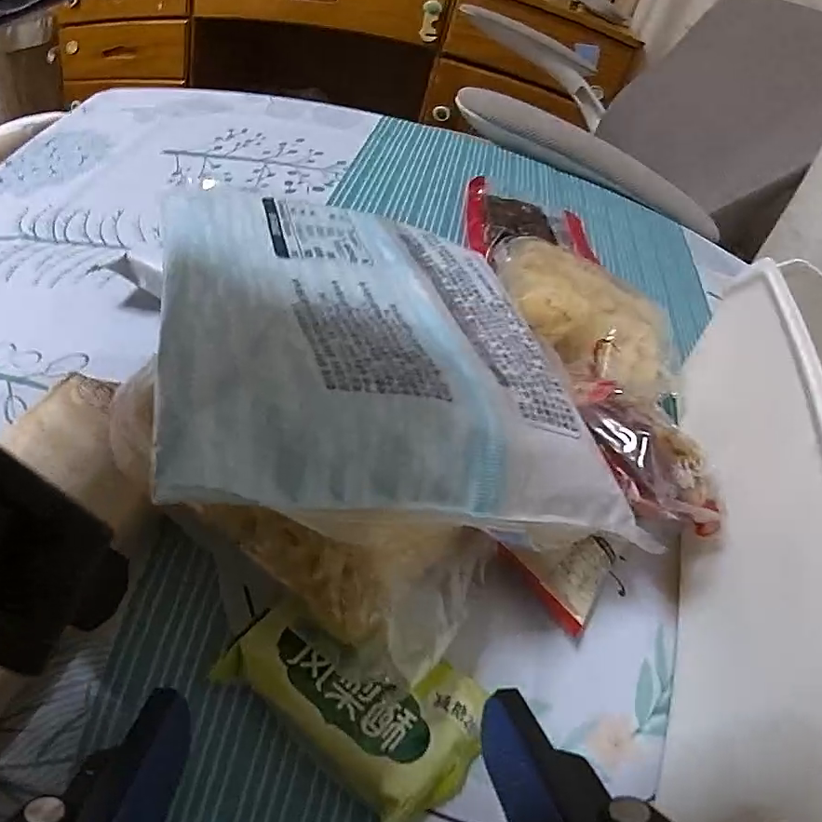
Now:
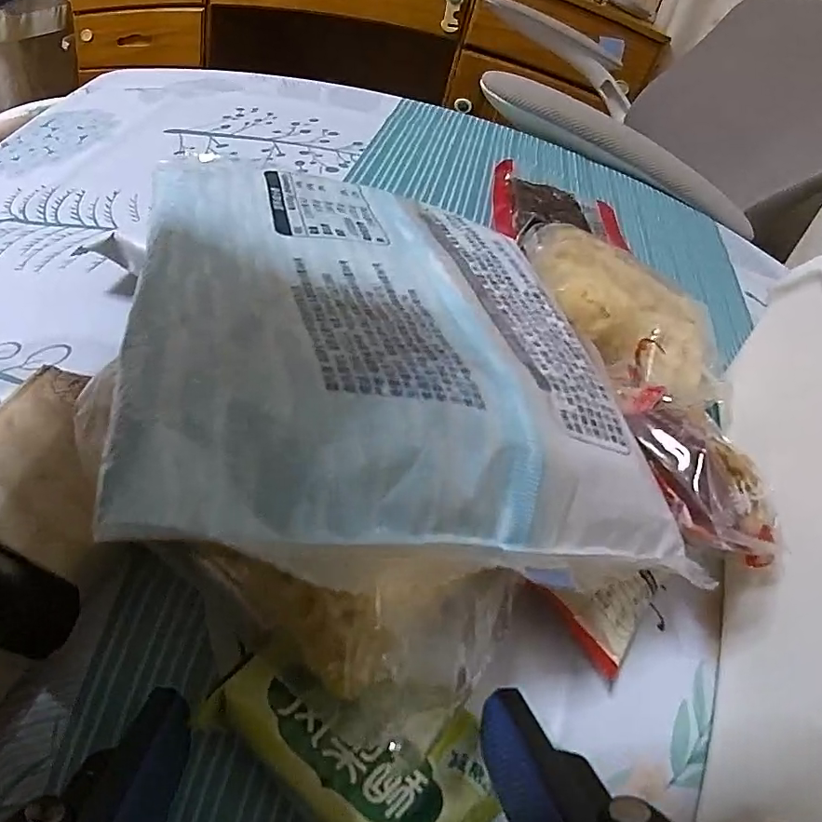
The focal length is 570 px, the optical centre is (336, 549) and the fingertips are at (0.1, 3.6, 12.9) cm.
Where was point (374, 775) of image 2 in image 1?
[370, 713]
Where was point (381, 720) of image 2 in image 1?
[374, 662]
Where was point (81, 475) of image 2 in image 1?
[113, 465]
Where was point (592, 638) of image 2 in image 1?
[557, 601]
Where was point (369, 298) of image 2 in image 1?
[357, 313]
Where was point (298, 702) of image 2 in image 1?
[305, 650]
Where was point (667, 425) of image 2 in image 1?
[615, 414]
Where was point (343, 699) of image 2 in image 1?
[343, 644]
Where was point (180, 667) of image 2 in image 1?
[199, 630]
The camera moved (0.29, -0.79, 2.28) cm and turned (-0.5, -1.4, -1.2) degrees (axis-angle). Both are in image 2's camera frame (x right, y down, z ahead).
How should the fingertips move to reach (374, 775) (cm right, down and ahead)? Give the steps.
Same point in image 1: (370, 713)
Lens distortion: too large to triangulate
Estimated depth: about 11.0 cm
Right of the camera: about 0.8 cm
Down from the camera: about 4.6 cm
Offset = (right, down, depth) - fingertips = (0.8, 4.6, 11.0) - (0.1, 3.6, 12.9) = (0.7, 1.0, -1.9) cm
Between the fingers? yes
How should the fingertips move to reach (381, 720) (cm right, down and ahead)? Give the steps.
Same point in image 1: (374, 662)
Lens distortion: small
Without the rotation = (374, 662) rotated by (0.5, 1.4, 1.2) degrees = (386, 658)
Disparity in y = 658 - 720 = -62 px
Pixels from centre = 658 - 549 = 109 px
Depth = (focal length * move down - pixels from centre * move ahead) / disparity = (570 * (-0.79) - 109 * 2.28) / (-62) = (-450.3 - 248.52) / (-62) = -698.82 / (-62) = 11.3 cm
Right of the camera = (x - centre x) * depth / focal length = (381 - 336) * 11.3 / 570 = 0.9 cm
Down from the camera = (y - centre y) * depth / focal length = (720 - 549) * 11.3 / 570 = 3.4 cm
Offset = (right, down, depth) - fingertips = (0.9, 3.4, 11.3) - (0.1, 3.6, 12.9) = (0.8, -0.2, -1.6) cm
Between the fingers? yes
